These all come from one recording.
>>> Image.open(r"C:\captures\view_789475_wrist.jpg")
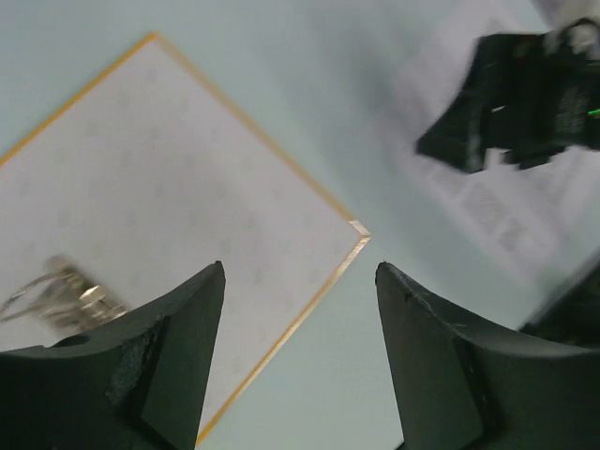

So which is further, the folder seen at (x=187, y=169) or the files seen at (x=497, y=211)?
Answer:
The files.
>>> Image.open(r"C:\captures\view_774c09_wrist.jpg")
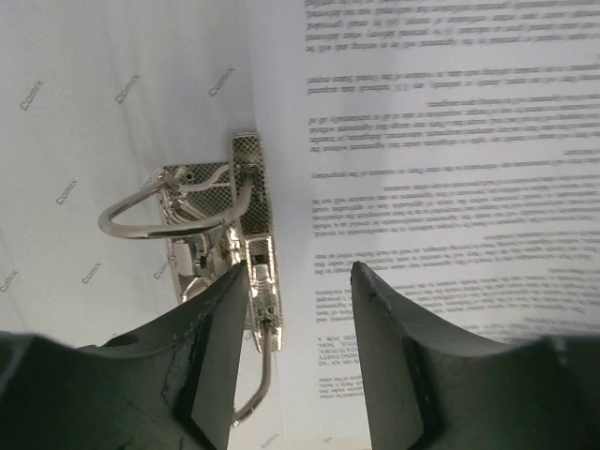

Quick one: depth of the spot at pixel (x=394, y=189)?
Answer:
Approx. 17.6 centimeters.
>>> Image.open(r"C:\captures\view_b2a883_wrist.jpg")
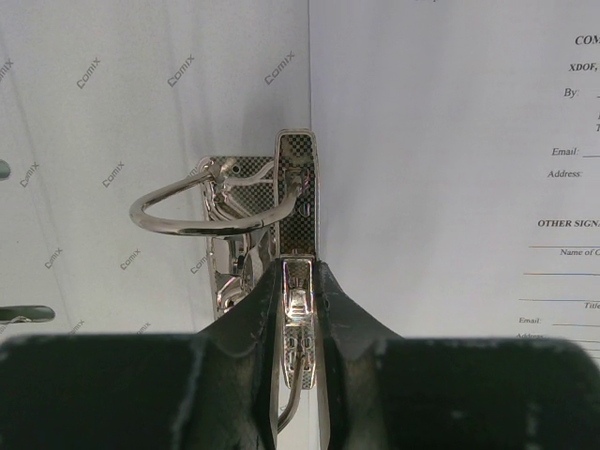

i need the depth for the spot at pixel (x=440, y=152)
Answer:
Approx. 14.6 centimeters.
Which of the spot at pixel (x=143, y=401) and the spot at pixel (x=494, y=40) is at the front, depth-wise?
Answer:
The spot at pixel (x=143, y=401).
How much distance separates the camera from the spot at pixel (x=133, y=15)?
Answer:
Approx. 13.9 centimeters.
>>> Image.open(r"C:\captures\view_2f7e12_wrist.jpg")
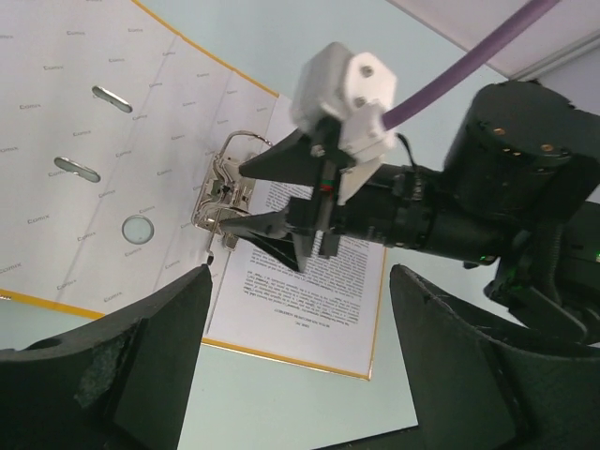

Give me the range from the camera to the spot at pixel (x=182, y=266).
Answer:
Approx. 36.1 centimeters.
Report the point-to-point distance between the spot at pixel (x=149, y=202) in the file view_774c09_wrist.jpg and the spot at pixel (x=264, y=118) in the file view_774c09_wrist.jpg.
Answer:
Approx. 6.9 centimeters.
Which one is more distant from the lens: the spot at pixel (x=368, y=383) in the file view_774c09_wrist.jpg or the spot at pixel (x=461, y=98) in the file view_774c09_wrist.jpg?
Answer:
The spot at pixel (x=461, y=98) in the file view_774c09_wrist.jpg.
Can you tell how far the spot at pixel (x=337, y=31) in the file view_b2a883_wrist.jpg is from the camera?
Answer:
Approx. 13.4 centimeters.
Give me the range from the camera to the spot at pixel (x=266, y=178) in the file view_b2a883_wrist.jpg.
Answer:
Approx. 15.2 centimeters.
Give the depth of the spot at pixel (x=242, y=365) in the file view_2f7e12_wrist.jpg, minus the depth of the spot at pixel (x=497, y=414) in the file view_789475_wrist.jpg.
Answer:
31.4 centimeters.
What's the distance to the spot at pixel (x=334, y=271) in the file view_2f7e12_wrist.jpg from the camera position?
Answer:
Approx. 46.0 centimeters.
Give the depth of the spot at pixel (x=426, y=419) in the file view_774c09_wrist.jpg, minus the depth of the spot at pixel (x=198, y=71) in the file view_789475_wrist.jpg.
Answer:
-31.7 centimeters.
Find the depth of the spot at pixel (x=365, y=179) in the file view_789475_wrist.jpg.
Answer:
Approx. 41.7 centimeters.
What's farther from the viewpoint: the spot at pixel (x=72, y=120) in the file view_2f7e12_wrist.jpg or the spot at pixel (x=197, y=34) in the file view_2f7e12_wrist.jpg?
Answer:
The spot at pixel (x=197, y=34) in the file view_2f7e12_wrist.jpg.
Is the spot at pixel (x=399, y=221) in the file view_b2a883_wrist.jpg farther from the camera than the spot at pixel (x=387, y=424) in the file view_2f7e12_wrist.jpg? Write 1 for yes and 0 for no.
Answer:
0
